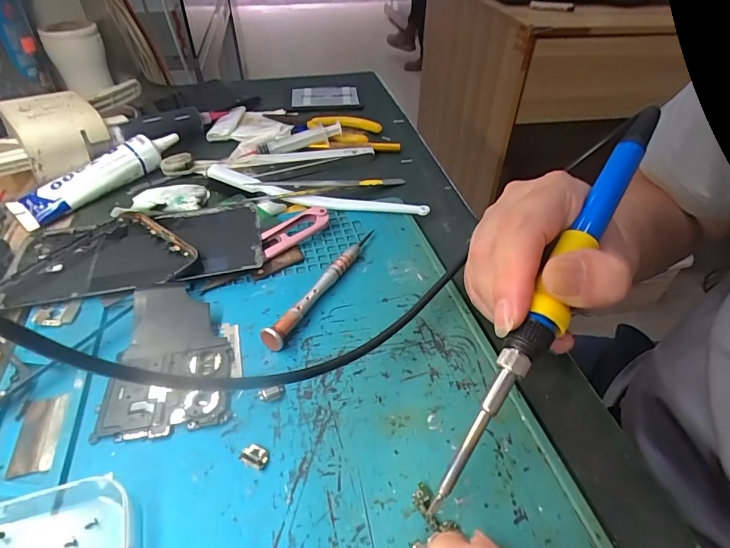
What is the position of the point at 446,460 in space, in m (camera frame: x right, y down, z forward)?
(0.036, 0.082, 0.187)

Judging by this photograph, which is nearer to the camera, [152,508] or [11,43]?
[152,508]

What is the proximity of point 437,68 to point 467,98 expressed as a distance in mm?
164

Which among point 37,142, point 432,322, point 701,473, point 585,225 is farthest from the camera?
point 37,142

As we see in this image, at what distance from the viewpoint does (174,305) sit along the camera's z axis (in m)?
0.24

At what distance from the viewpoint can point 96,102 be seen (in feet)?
1.25

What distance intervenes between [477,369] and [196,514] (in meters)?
0.14

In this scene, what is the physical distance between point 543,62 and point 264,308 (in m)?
0.69

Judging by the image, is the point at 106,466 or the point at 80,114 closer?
the point at 106,466

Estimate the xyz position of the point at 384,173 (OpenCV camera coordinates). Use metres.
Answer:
(0.017, -0.091, 0.384)

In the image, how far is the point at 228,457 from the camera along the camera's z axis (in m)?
0.19

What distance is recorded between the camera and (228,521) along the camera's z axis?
169 millimetres

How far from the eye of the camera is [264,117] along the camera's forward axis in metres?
0.45

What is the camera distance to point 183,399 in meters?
0.20

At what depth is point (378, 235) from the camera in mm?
303

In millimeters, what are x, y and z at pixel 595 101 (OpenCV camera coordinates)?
(424, -318, 782)

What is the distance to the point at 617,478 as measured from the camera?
184 mm

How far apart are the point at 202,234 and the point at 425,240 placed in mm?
152

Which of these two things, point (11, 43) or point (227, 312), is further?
point (11, 43)

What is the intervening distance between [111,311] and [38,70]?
356mm

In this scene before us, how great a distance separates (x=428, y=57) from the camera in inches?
43.10

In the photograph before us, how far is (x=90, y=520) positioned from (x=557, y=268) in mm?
209

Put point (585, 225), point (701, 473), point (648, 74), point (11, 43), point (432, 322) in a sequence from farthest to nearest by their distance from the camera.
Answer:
point (648, 74), point (11, 43), point (701, 473), point (432, 322), point (585, 225)
